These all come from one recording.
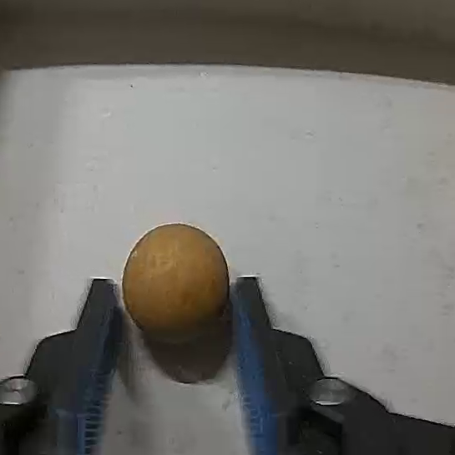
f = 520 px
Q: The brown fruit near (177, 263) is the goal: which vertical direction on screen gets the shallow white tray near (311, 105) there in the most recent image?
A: down
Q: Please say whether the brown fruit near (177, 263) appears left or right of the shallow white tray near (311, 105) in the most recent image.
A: left
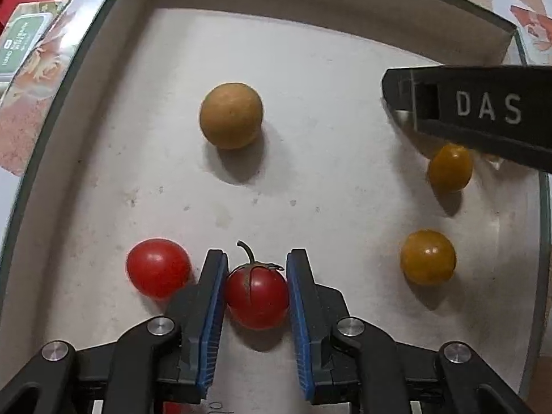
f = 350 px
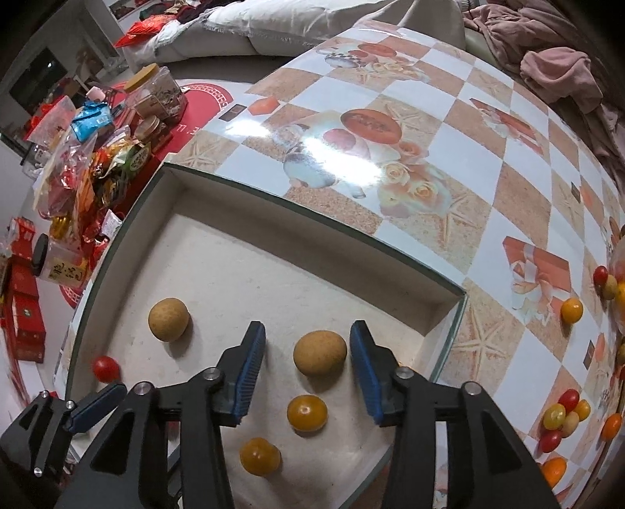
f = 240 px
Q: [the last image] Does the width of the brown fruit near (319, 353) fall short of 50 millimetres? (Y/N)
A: Y
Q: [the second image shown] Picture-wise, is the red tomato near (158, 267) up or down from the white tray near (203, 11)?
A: down
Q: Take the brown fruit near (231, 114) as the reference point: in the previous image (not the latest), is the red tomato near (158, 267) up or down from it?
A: down
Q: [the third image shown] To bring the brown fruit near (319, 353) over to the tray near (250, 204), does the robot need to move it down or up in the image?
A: up
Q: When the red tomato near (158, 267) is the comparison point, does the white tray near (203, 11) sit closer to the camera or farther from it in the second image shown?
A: farther
